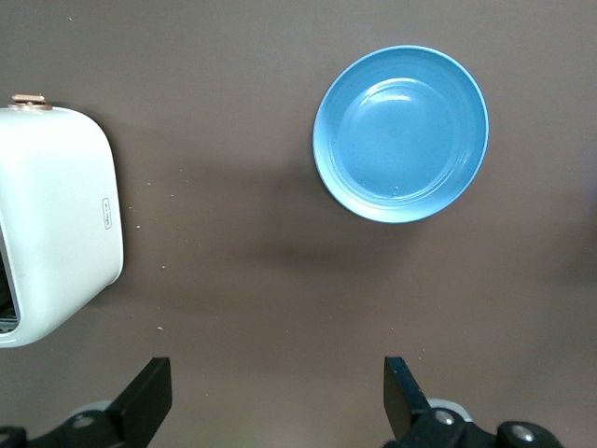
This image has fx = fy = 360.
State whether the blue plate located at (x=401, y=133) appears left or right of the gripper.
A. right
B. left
A.
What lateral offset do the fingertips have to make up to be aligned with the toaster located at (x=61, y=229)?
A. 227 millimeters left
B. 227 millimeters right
A.
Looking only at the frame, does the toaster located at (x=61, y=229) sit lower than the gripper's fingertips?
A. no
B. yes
A.
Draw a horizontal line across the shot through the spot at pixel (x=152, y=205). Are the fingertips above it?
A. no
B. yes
A.
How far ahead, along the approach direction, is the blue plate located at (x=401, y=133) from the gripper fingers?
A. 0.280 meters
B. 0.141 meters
A.
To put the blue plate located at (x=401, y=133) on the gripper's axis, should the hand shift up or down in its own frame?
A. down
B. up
B.
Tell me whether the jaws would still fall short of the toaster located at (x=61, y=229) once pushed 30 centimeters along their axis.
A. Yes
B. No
B.
